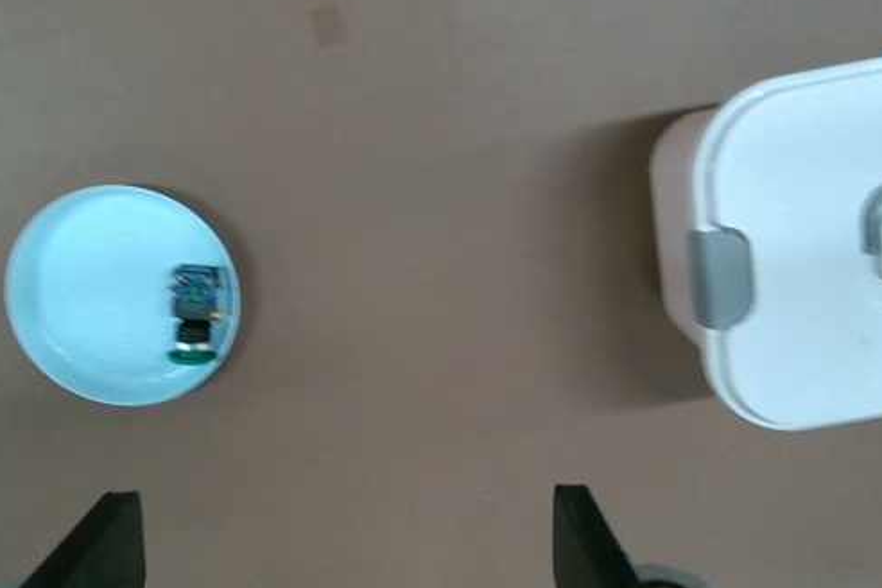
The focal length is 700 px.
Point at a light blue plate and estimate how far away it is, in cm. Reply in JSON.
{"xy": [94, 260], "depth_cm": 57.4}
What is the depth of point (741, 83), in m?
0.577
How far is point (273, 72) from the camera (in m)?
0.558
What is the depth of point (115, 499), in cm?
14.6
